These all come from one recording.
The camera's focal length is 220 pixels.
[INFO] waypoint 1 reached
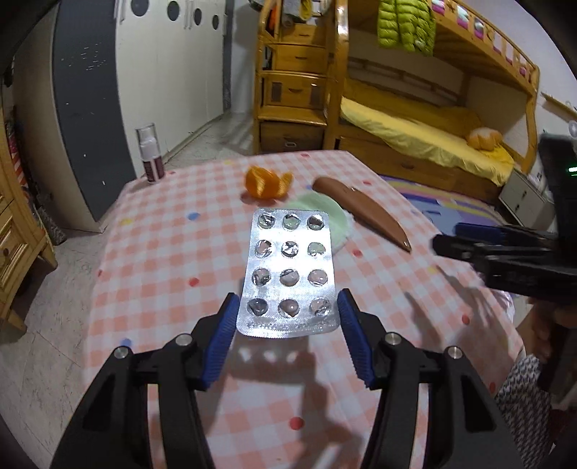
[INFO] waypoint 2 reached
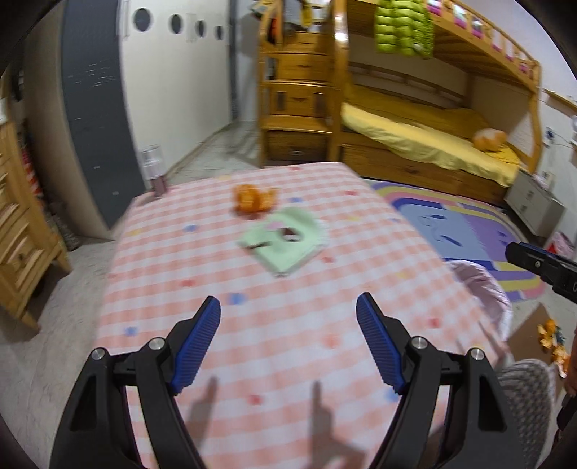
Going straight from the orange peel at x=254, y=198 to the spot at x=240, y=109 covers 264.5 cm.
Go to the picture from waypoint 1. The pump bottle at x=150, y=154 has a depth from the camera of 27.0 cm.
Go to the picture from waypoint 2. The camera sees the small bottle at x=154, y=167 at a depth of 31.7 cm.
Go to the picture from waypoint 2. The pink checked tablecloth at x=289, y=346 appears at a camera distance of 17.6 cm.
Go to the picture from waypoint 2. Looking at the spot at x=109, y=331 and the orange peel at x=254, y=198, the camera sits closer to the spot at x=109, y=331.
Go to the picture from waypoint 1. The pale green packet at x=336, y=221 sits 24.0 cm from the camera.
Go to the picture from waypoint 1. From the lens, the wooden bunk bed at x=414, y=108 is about 172.2 cm away.
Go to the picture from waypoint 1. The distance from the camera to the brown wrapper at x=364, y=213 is 25.1 cm.
